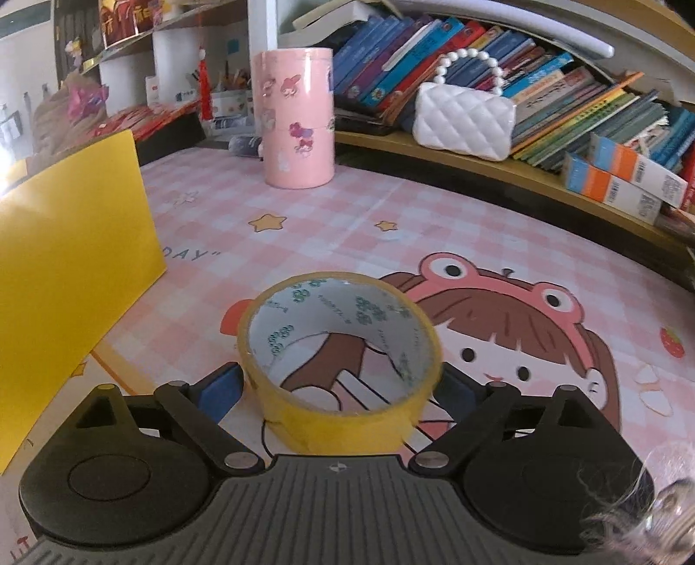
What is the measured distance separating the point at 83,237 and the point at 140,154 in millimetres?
441

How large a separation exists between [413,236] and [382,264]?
54mm

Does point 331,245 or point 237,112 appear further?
point 237,112

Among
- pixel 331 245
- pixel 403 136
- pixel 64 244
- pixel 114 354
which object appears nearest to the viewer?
pixel 64 244

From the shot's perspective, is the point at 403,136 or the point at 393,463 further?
the point at 403,136

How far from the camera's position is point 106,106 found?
75.4cm

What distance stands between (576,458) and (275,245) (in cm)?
25.3

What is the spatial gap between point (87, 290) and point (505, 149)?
1.444 feet

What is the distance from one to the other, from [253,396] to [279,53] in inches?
12.51

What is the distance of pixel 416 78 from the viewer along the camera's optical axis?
1.243 feet

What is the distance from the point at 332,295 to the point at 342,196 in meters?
0.20

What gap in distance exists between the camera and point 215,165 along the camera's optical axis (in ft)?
1.47

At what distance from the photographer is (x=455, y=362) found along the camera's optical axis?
175 millimetres

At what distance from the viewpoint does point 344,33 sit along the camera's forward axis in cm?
38.7

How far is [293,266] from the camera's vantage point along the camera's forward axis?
9.67 inches

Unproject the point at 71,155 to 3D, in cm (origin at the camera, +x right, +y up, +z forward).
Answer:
(-15.2, 7.6, 12.9)

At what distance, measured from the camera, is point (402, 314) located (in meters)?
0.14

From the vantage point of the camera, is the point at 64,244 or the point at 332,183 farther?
the point at 332,183

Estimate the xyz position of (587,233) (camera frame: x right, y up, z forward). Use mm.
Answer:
(320, 69, 316)

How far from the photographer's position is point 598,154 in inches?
10.58

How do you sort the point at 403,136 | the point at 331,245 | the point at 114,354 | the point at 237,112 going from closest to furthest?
1. the point at 114,354
2. the point at 331,245
3. the point at 403,136
4. the point at 237,112

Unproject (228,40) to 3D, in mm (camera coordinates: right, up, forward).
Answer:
(-305, 709, 692)

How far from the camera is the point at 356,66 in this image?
0.42 metres
